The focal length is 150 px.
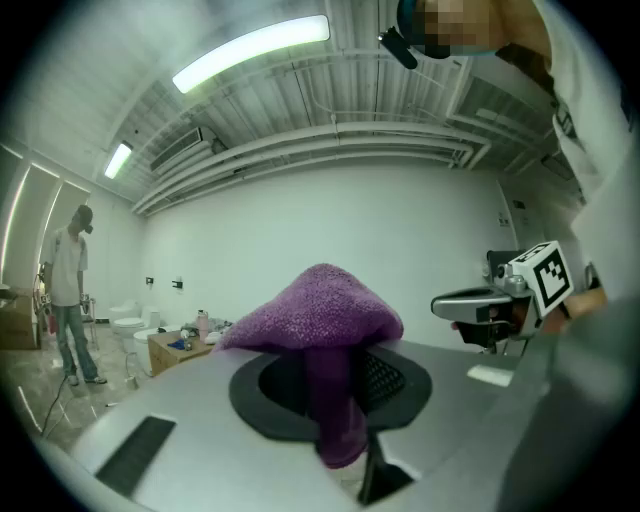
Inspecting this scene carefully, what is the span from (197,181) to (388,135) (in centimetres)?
276.4

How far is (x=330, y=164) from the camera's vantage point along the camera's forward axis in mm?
1665

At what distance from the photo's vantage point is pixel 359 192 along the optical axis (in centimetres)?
152.9

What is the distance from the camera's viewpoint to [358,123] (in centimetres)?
111.9

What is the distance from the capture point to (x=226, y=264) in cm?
168.9

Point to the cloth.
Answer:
[320,309]

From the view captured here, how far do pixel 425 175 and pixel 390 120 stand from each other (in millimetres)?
739

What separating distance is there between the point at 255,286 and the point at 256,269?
187 mm

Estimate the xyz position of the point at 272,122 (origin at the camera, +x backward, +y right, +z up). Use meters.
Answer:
(-1.382, -0.572, 1.546)

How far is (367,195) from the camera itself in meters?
1.51

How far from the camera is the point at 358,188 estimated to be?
1539 mm

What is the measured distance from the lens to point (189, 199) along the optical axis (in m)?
2.12

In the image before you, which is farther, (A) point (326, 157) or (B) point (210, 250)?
(B) point (210, 250)

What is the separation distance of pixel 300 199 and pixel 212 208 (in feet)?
4.66

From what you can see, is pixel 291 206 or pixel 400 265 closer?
pixel 400 265

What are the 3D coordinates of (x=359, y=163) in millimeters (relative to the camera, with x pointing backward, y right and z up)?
(-1598, 447, 1080)

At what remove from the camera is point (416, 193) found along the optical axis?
1.41 metres
